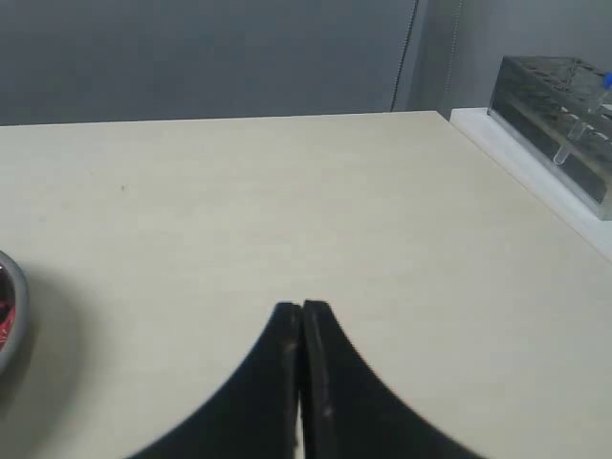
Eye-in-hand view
Which is further into the scene, the point at (354, 127) or the point at (469, 420)?
=> The point at (354, 127) is further.
How far from the camera would you say the point at (105, 198) is, in millimeters? No need to be exact.
=> Roughly 478 millimetres from the viewpoint.
How far off is the point at (340, 222) from the point at (469, 420), in millimeters? No need to be exact.
=> Estimated: 220 millimetres.
Which is closest to the camera between the point at (340, 222) and the point at (93, 126)?
=> The point at (340, 222), it seems.
Which is the more faraway one, the point at (593, 52) or the point at (266, 193)?
=> It's the point at (593, 52).
So how far is the point at (105, 198) from the point at (93, 126), in millimeters? No need to be exact.
=> Estimated: 190 millimetres.
